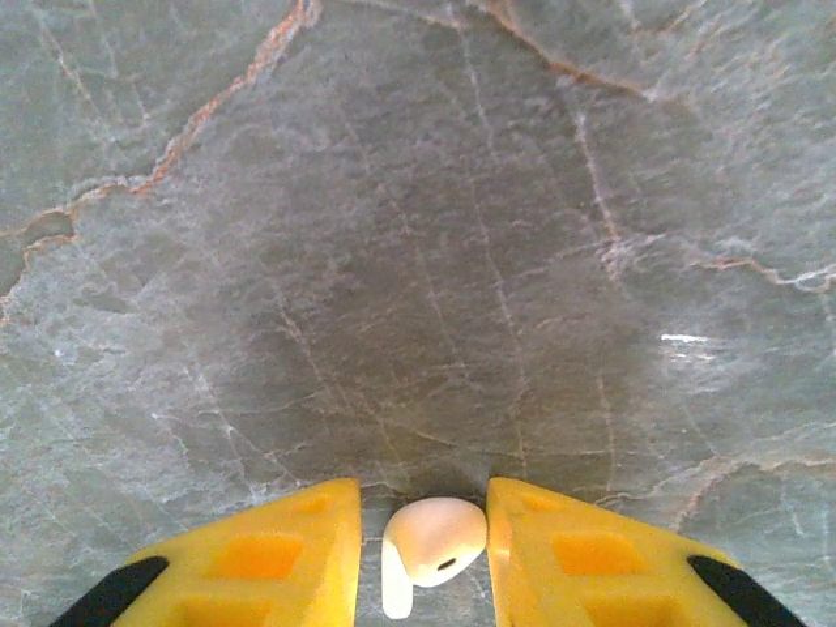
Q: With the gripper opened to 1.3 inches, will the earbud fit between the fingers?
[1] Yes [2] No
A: 1
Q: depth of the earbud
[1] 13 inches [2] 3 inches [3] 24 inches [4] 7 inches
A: 2
